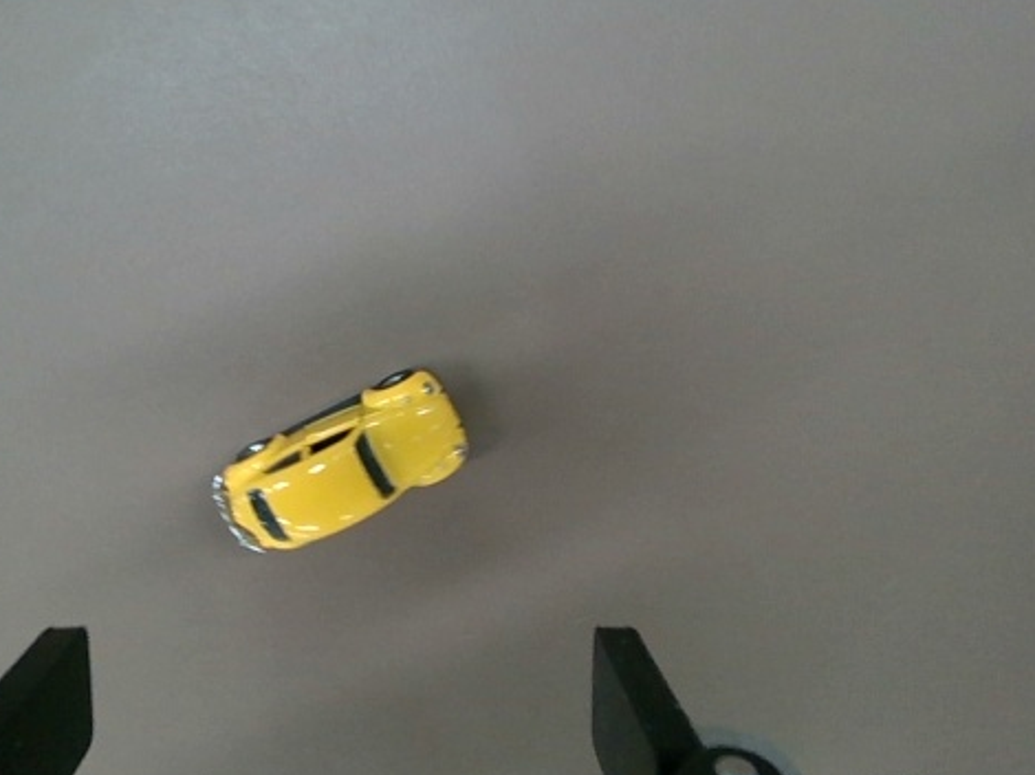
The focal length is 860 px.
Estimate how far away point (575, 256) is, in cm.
36.2
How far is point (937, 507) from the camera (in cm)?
39.3
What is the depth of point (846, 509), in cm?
39.2
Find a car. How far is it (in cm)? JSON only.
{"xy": [344, 459], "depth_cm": 34.4}
